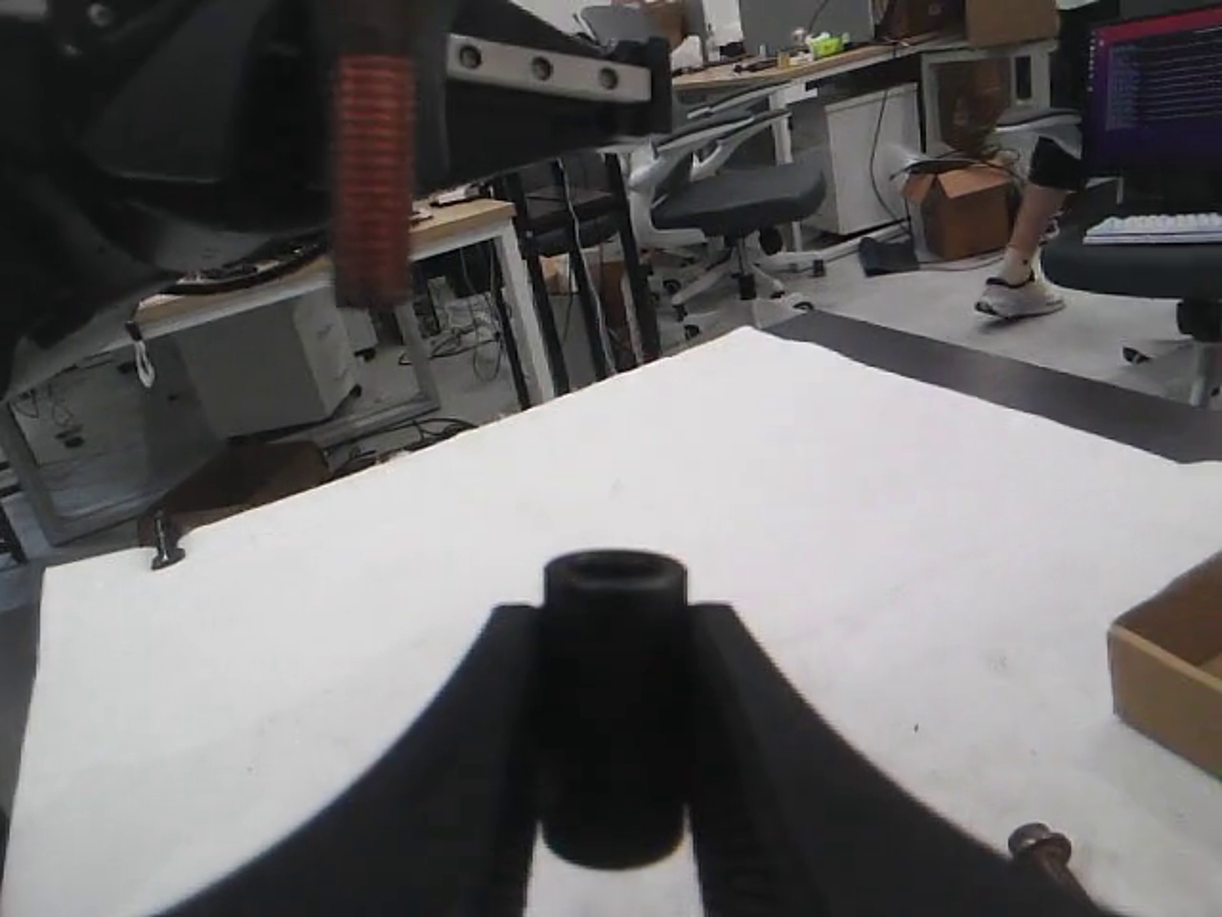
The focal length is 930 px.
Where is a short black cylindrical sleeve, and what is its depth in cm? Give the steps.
Pixel: (613, 709)
Edge pixels: (615, 549), (615, 870)
Apparent span = 870 − 549 = 321 px
Real span ≈ 3.5 cm
Distance = focal length × real span / apparent span = 930 × 3.5 / 321 = 10.1 cm
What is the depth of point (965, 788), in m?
0.342
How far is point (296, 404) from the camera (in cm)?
298.0
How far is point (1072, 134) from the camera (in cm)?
208.7
